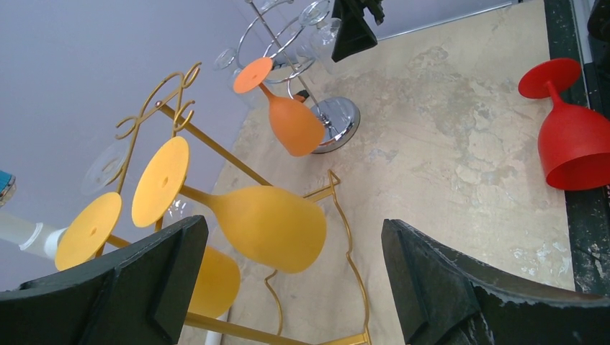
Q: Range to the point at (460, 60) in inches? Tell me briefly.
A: The point at (460, 60) has a depth from the camera of 23.7 in.
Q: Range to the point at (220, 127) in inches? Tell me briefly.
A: The point at (220, 127) has a depth from the camera of 32.4 in.
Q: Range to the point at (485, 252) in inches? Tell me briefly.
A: The point at (485, 252) has a depth from the camera of 16.0 in.
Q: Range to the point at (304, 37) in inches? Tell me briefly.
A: The point at (304, 37) has a depth from the camera of 19.8 in.
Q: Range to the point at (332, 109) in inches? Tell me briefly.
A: The point at (332, 109) has a depth from the camera of 27.2 in.
